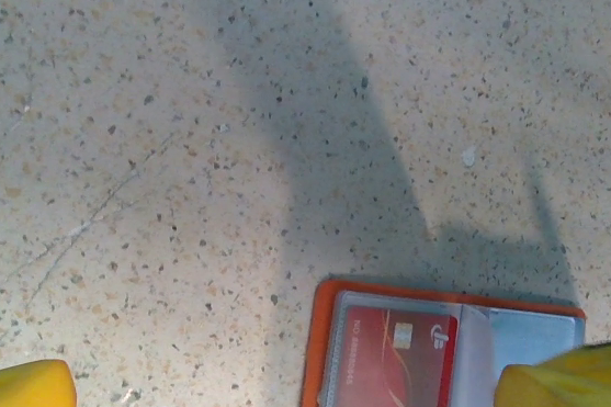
(1) What's the forward offset of the holder near (541, 335) from the fingertips along the tool axis, in millimetres? Number only.
Solution: 94
(2) Sideways distance, fingertips to the holder near (541, 335), in millimetres?
Solution: right 124
